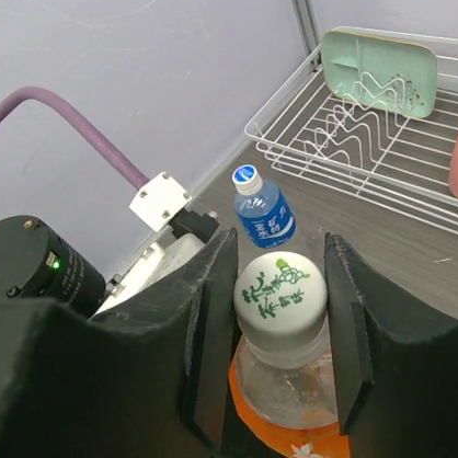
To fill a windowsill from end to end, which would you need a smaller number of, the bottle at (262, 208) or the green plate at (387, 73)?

the green plate

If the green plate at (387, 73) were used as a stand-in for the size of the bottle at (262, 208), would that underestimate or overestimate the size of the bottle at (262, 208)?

overestimate

